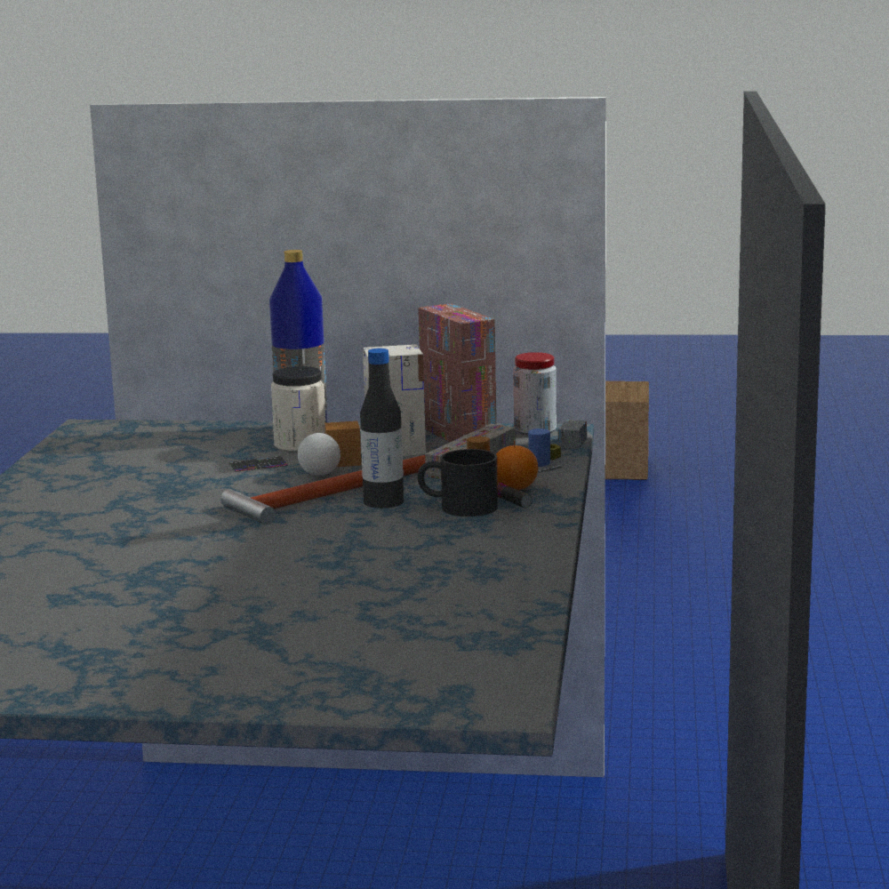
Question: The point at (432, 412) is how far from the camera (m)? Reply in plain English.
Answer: Relative to the camera, the point at (432, 412) sits at a depth of 2.88 metres.

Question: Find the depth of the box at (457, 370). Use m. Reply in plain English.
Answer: The box at (457, 370) appears at a camera distance of 2.77 metres.

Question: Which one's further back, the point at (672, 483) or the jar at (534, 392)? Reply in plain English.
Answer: Of the point at (672, 483) and the jar at (534, 392), the one sitting further away is the point at (672, 483).

